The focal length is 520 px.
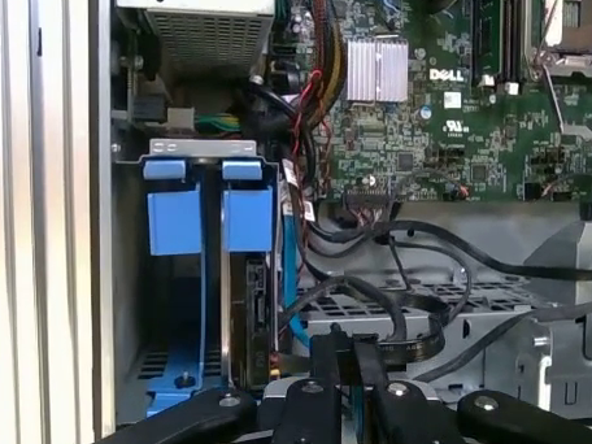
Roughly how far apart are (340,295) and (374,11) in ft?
0.66

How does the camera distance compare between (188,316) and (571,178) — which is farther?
(571,178)

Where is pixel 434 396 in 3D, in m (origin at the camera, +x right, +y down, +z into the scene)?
(0.030, 0.037, 0.111)

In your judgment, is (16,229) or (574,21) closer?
(16,229)

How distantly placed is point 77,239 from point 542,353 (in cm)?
29.2

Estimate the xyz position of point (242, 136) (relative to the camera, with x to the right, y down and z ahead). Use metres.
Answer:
(-0.031, -0.050, 0.300)

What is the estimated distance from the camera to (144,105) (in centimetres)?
22.4

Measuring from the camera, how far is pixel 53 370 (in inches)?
13.89

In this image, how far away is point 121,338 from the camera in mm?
235

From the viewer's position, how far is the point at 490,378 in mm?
298

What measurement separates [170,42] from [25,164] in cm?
16.3

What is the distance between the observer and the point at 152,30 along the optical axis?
0.741 feet

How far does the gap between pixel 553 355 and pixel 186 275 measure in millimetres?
241

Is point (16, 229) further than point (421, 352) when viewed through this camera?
Yes

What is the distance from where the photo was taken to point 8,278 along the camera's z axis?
0.34m

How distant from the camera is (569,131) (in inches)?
13.97

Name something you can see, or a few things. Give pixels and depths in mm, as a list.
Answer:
- disk [256, 310]: 224 mm

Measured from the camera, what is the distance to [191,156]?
0.698ft
